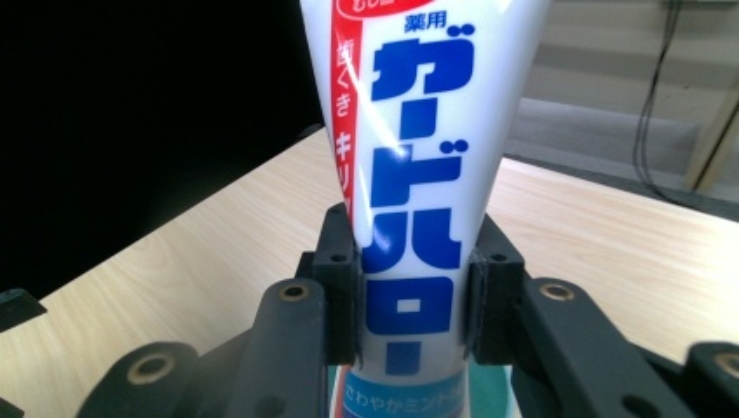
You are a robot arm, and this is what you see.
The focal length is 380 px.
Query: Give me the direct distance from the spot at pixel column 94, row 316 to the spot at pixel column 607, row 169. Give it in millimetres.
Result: 1540 mm
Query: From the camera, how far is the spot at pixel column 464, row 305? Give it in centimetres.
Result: 8.2 cm
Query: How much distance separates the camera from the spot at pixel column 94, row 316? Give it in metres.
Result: 0.359 m
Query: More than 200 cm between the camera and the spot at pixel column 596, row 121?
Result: No
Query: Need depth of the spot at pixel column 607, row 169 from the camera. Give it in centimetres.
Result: 137.4 cm
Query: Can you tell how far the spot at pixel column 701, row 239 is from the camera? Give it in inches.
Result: 12.7 in
